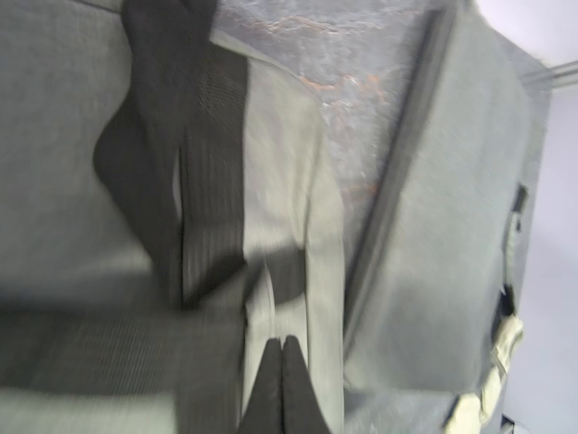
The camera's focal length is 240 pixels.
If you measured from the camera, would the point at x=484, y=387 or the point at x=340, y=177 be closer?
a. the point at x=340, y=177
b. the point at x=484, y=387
a
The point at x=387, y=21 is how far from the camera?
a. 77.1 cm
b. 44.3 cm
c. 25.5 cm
c
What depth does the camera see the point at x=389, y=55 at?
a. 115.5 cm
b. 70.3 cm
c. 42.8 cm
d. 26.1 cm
d
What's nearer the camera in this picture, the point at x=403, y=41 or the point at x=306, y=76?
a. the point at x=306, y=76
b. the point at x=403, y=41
a
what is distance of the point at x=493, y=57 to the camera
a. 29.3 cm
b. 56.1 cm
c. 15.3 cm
a
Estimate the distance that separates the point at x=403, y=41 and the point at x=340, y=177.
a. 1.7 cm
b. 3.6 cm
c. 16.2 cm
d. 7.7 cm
c
